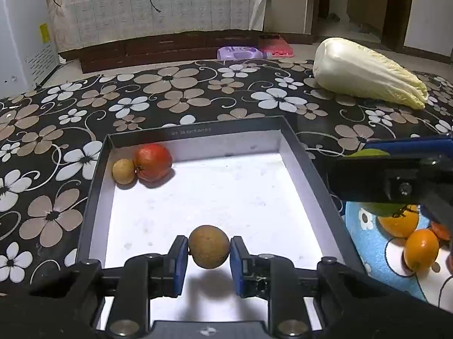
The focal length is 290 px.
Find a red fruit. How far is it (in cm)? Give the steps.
Pixel: (151, 160)
Endpoints: (135, 168), (171, 156)
Size in the image = √((171 − 135)² + (168 − 156)²) = 38 px
Real size ≈ 3.3 cm
Distance from the camera = focal length × real size / size in the image = 290 × 3.3 / 38 = 25.2 cm
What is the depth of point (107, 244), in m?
0.21
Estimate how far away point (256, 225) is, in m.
0.22
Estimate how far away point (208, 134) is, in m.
0.27
